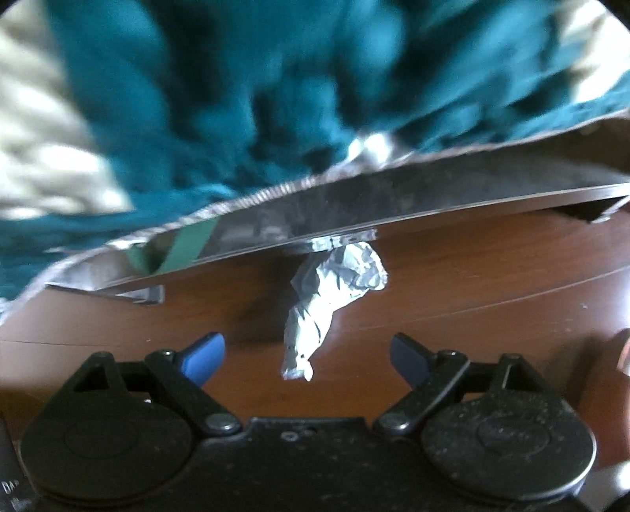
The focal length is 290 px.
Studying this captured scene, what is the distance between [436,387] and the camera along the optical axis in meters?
0.07

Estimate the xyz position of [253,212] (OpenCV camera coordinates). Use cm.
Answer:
(-3.5, -3.9, 20.0)

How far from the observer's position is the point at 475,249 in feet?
0.83

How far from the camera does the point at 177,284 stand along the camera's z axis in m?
0.36

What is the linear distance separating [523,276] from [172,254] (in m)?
0.31

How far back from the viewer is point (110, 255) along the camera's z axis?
229 millimetres

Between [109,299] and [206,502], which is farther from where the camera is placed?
[109,299]

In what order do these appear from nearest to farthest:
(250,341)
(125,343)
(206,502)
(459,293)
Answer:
(206,502) → (459,293) → (250,341) → (125,343)

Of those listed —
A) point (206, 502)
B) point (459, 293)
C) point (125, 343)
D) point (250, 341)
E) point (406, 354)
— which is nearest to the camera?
point (206, 502)

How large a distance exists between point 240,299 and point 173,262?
12.9cm

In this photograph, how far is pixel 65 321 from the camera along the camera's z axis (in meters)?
0.45

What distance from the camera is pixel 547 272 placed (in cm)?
22.2

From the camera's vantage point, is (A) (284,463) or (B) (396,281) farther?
(B) (396,281)

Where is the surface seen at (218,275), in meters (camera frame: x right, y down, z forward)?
(-0.101, 0.007, 0.337)

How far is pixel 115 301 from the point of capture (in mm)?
395

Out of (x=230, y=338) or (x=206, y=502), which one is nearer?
(x=206, y=502)

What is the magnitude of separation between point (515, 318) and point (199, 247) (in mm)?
286

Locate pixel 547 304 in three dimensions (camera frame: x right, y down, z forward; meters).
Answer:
(0.240, 0.035, 0.217)

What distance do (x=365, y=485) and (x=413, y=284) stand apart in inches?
9.71

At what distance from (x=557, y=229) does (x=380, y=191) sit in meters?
0.22

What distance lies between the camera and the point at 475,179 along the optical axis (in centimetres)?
15.9

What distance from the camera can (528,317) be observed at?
223 mm
